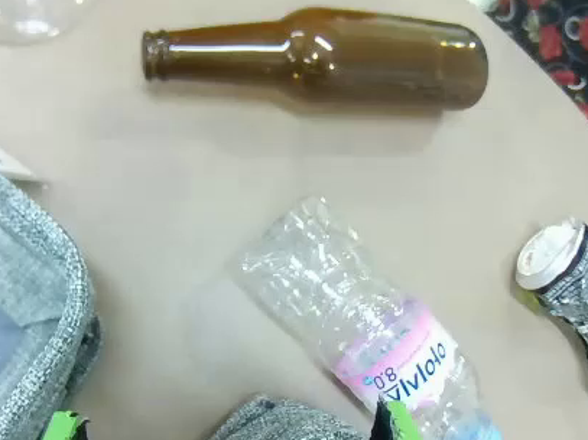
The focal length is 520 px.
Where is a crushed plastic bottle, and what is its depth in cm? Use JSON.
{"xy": [373, 328], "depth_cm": 23.3}
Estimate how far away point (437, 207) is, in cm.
29.4
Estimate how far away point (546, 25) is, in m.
0.601
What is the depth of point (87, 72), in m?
0.274
